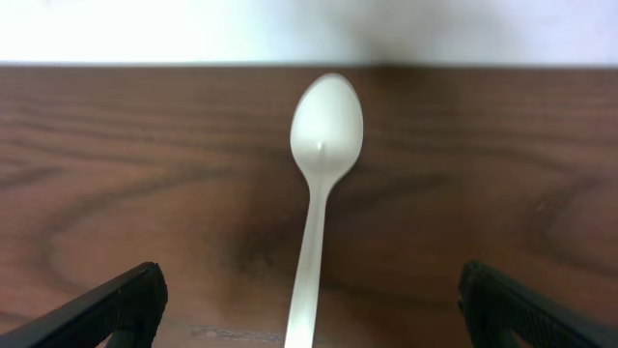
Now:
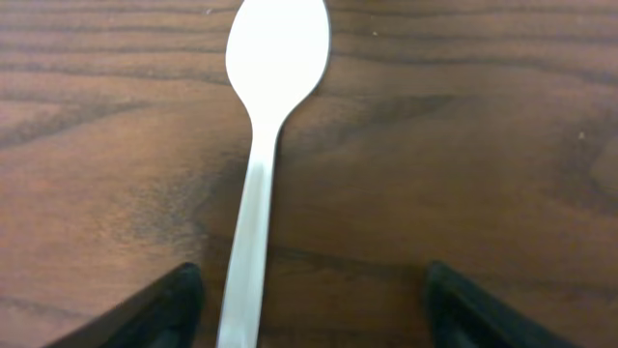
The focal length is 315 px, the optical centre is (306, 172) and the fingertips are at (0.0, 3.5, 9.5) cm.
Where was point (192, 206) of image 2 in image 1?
[263, 247]
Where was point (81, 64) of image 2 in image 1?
[183, 139]
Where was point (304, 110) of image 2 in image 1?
[345, 180]
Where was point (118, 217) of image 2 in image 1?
[209, 254]
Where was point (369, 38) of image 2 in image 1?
[389, 130]
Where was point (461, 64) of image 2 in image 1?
[456, 152]
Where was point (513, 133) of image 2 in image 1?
[491, 204]
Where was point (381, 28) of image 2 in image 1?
[399, 124]
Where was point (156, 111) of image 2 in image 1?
[238, 177]
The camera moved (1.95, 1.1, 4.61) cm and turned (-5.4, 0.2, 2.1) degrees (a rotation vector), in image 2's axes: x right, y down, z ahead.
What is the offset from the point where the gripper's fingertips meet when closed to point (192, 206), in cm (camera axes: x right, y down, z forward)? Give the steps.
In image 1: (263, 247)
Lens distortion: small
Without the rotation = (263, 247) rotated by (5.4, -0.2, -2.1) degrees = (265, 218)
Parallax in x = 265 - 192 = 73 px
Pixels from centre = 265 - 306 = -41 px
Depth = (focal length × move right - pixels from centre × move ahead) / parallax = (315 × 1.95 - (-41) × 4.61) / 73 = (614.25 - (-189.01)) / 73 = 803.26 / 73 = 11.0 cm
Right of the camera = (x - centre x) × depth / focal length = (192 - 306) × 11.0 / 315 = -4.0 cm
Down from the camera = (y - centre y) × depth / focal length = (206 - 172) × 11.0 / 315 = 1.2 cm
Offset = (right, down, depth) - fingertips = (-4.0, 1.2, 11.0) - (0.0, 3.5, 9.5) = (-4.0, -2.3, 1.5) cm
Between the fingers? no
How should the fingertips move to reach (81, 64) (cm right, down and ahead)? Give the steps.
In image 1: (183, 139)
Lens distortion: small
Without the rotation = (183, 139) rotated by (5.4, -0.2, -2.1) degrees = (178, 113)
Parallax in x = 178 - 81 = 97 px
Pixels from centre = 178 - 306 = -128 px
Depth = (focal length × move right - pixels from centre × move ahead) / parallax = (315 × 1.95 - (-128) × 4.61) / 97 = (614.25 - (-590.08)) / 97 = 1204.33 / 97 = 12.4 cm
Right of the camera ≈ -9.0 cm
Down from the camera ≈ -4.3 cm
Offset = (right, down, depth) - fingertips = (-9.0, -4.3, 12.4) - (0.0, 3.5, 9.5) = (-9.0, -7.8, 2.9) cm
Between the fingers? no
